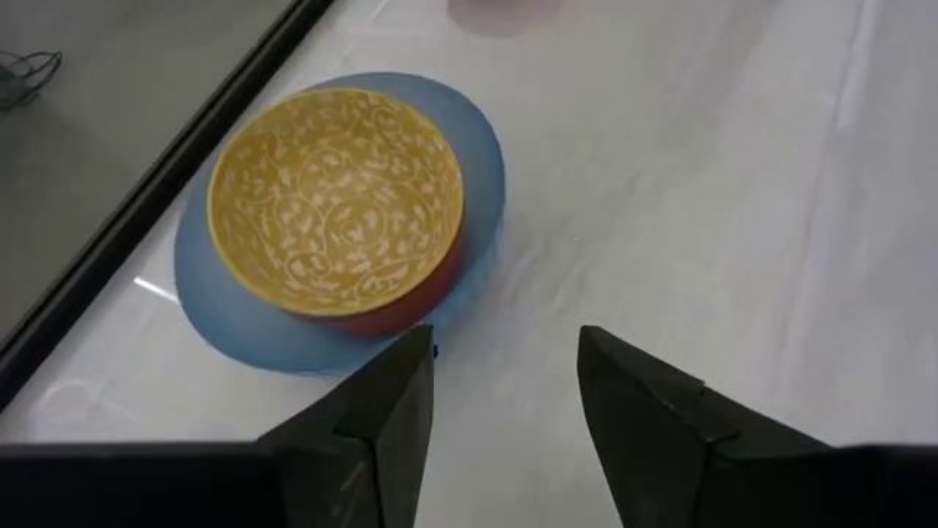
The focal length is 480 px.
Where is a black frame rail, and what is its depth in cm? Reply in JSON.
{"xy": [161, 206], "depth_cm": 34.0}
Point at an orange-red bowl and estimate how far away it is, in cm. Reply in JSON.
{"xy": [422, 299], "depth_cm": 20.6}
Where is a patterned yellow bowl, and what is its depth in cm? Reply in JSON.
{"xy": [336, 198], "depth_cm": 23.6}
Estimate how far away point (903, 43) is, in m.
0.290
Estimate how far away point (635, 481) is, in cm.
7.9
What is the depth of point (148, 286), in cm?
31.9
